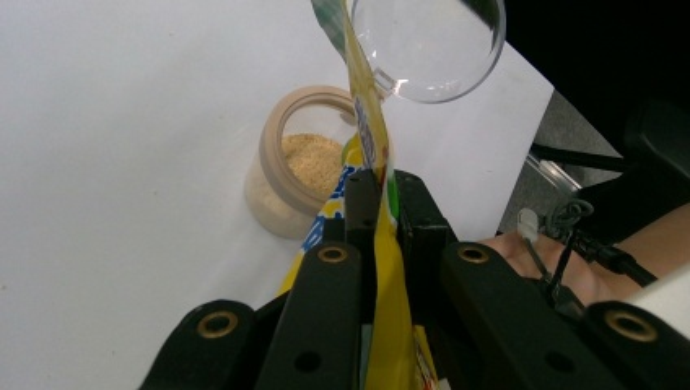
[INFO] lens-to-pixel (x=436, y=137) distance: 35.4cm
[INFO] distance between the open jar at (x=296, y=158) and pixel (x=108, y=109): 14.0cm
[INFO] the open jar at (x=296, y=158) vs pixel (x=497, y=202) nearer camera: The open jar at (x=296, y=158)
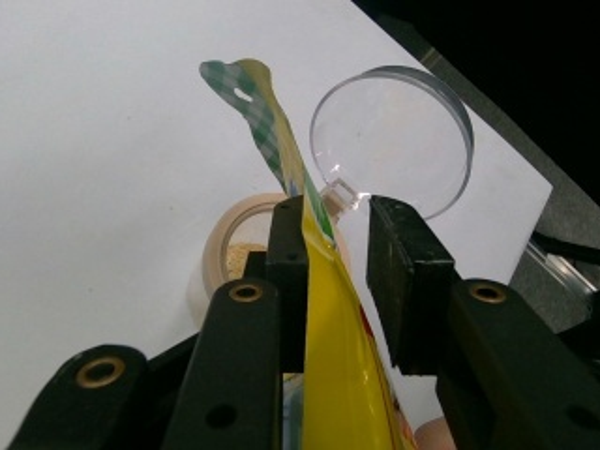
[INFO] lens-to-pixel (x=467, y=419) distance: 6.8cm
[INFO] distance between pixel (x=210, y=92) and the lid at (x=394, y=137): 20.5cm
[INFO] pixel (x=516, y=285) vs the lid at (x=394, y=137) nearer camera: The lid at (x=394, y=137)
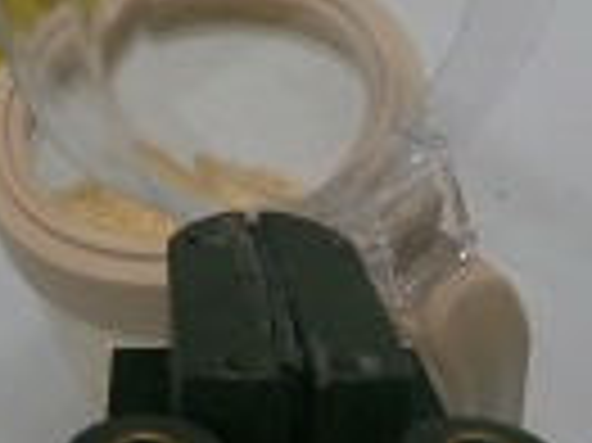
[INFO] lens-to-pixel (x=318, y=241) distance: 10.4cm
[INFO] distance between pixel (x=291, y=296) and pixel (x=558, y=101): 21.4cm
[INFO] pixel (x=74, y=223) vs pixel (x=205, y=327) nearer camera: Pixel (x=205, y=327)
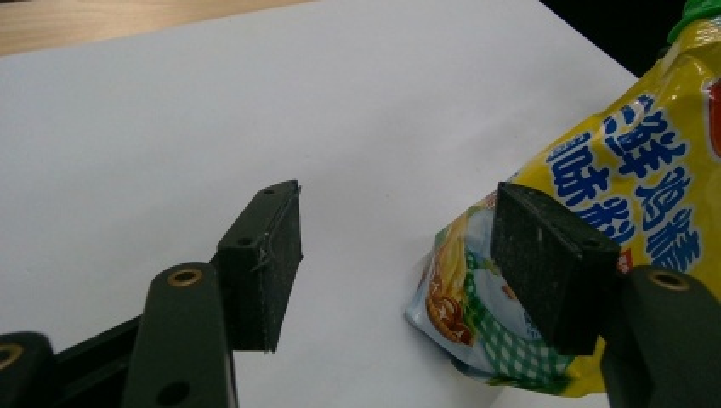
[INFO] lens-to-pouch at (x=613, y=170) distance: 14.8cm
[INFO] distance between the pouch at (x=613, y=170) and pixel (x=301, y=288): 16.6cm
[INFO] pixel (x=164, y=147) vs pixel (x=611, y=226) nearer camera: Pixel (x=611, y=226)
